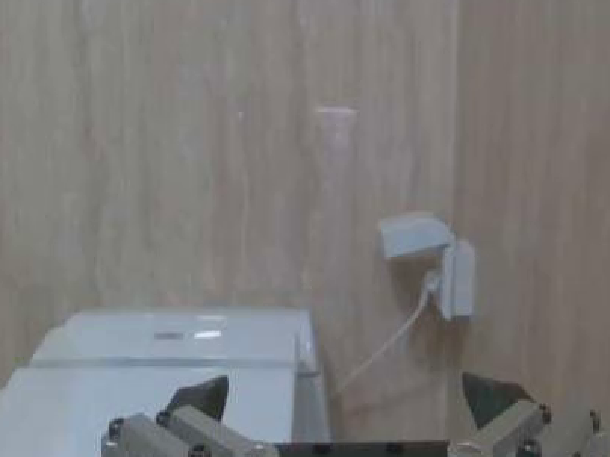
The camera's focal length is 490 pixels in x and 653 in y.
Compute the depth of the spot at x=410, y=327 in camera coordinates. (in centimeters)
approx. 94.6 cm
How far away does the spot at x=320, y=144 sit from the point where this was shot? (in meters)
approx. 0.943 m
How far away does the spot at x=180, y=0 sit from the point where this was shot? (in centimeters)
approx. 92.0 cm
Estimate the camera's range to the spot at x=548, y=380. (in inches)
approx. 20.8 in
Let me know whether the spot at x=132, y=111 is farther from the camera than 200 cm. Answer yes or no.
no
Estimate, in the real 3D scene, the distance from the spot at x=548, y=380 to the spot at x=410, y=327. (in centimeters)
approx. 42.4 cm
